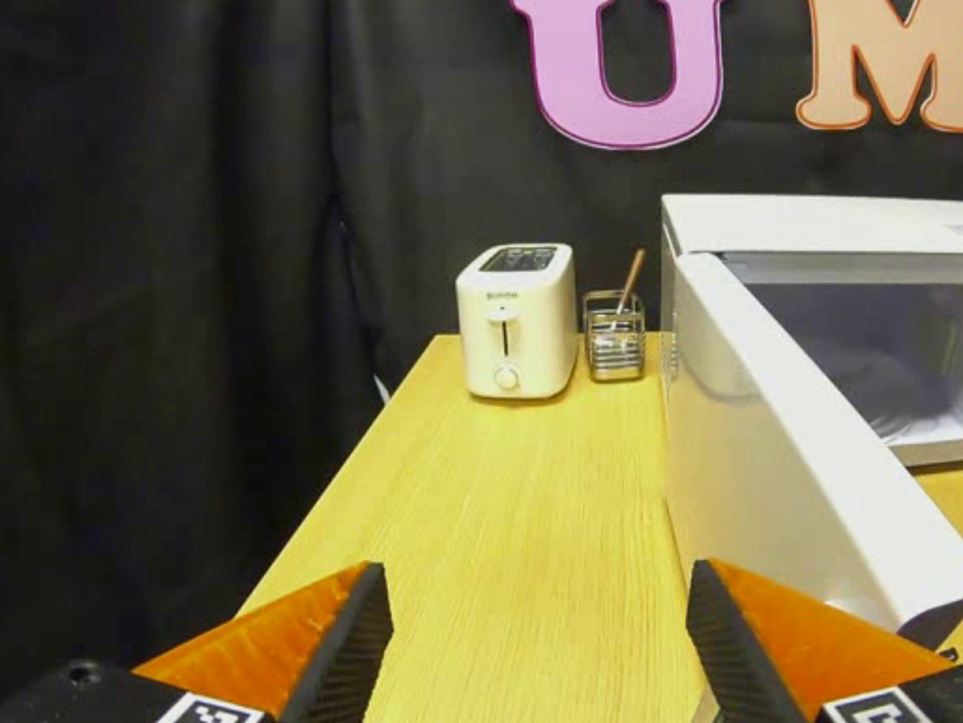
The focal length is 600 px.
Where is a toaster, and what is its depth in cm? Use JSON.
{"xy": [514, 321], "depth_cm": 64.4}
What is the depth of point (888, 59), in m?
0.66
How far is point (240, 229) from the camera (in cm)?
68.7
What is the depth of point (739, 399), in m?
0.25
